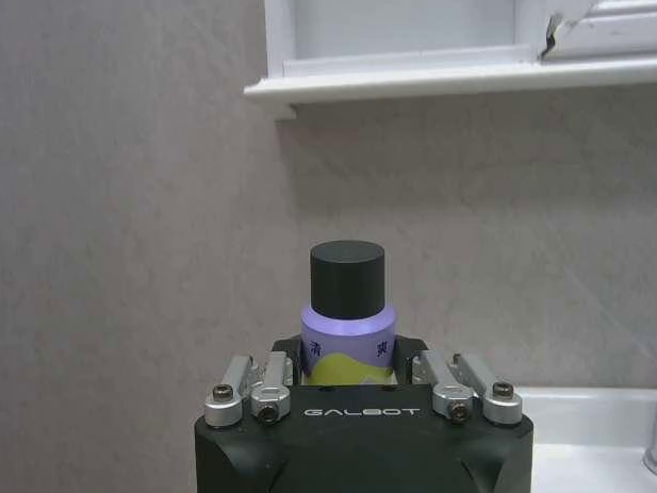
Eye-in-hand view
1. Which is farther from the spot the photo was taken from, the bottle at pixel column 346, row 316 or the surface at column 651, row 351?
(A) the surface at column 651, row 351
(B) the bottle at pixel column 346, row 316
(A)
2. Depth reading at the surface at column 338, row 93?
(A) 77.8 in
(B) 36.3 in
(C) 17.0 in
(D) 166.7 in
(C)
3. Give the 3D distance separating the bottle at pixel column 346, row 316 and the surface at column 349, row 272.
0.8 in
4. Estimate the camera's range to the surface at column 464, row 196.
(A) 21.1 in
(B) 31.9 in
(A)
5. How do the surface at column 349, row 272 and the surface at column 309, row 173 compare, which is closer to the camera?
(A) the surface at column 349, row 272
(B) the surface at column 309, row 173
(A)
